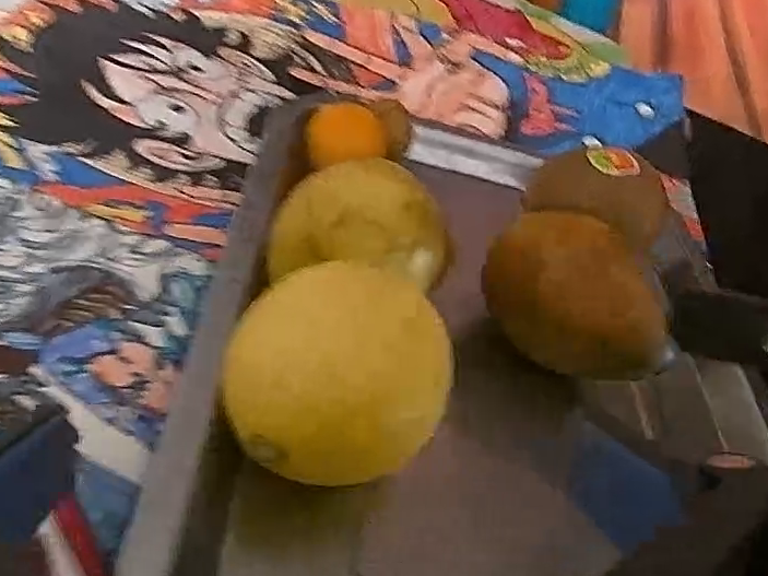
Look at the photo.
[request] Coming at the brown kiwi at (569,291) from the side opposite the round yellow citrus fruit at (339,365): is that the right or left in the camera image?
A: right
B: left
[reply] A: right
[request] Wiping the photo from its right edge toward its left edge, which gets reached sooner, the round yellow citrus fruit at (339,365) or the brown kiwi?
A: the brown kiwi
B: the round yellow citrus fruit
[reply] A: the brown kiwi
